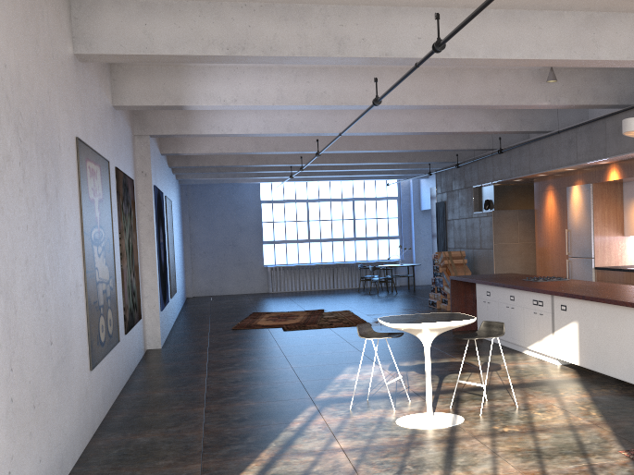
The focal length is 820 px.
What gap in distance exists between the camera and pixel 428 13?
27.1 feet

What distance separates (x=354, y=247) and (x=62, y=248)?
20985 mm

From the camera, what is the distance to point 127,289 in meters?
11.2

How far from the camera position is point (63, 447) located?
6.20 metres

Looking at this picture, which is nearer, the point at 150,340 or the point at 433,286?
the point at 150,340

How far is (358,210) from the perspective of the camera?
27.4 m

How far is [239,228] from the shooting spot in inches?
1057

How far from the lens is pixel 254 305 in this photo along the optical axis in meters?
21.9

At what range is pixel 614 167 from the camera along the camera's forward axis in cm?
1250

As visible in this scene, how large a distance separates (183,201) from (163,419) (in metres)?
18.7

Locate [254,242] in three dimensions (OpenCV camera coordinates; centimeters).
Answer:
(-200, 18, 2689)

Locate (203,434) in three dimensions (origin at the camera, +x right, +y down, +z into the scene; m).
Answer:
(-1.01, 1.76, 7.38)

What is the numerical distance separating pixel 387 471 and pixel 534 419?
1.96m

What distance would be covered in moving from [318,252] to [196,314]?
8.04 m

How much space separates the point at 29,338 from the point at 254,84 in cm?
628

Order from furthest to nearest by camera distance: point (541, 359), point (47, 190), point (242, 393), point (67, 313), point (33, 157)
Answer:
point (541, 359) → point (242, 393) → point (67, 313) → point (47, 190) → point (33, 157)

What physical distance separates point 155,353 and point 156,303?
3.09 feet

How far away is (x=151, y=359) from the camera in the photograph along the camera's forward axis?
1241cm

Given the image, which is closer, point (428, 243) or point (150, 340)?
point (150, 340)

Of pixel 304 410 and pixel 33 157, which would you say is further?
pixel 304 410

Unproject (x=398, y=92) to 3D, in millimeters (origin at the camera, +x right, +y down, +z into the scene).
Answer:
(1107, -1960, 11174)

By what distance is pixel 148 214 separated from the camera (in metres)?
13.7

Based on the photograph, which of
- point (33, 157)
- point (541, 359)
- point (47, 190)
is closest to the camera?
point (33, 157)
